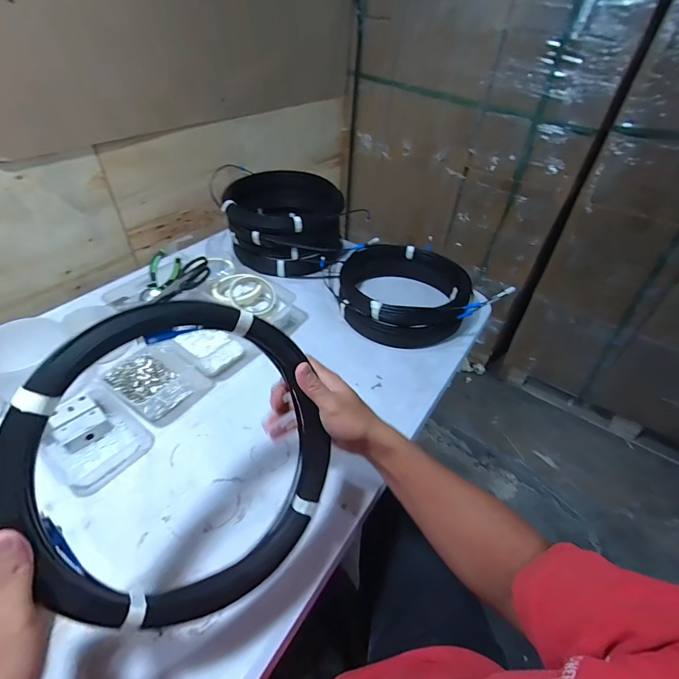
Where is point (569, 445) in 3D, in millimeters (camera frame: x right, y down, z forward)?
(878, 406, 1378)

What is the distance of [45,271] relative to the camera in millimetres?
826

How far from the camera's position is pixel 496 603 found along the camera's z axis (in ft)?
1.240

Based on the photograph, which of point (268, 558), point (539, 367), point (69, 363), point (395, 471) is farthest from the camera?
point (539, 367)

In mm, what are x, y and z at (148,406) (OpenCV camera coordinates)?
(-311, 110, 590)

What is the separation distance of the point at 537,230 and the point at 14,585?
140.4 centimetres

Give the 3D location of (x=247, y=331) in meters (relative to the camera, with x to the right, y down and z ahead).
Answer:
(-0.093, -0.008, 0.367)

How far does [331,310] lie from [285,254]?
18.5 centimetres

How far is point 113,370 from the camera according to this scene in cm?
63.2

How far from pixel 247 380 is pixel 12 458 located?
15.65 inches

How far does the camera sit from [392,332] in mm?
710

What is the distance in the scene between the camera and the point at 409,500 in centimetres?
41.8

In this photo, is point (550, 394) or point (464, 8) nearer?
point (464, 8)

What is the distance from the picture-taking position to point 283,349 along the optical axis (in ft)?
1.258

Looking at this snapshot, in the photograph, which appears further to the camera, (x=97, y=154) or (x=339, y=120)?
(x=339, y=120)

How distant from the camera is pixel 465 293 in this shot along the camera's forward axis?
0.789 meters

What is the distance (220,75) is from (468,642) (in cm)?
131.0

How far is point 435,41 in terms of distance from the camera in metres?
1.159

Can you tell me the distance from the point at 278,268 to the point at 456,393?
1.024 metres

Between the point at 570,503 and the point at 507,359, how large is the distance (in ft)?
1.904

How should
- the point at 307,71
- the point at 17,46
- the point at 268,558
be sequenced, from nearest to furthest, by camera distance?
1. the point at 268,558
2. the point at 17,46
3. the point at 307,71

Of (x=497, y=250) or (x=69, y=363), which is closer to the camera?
(x=69, y=363)

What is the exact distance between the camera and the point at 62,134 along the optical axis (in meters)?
0.736
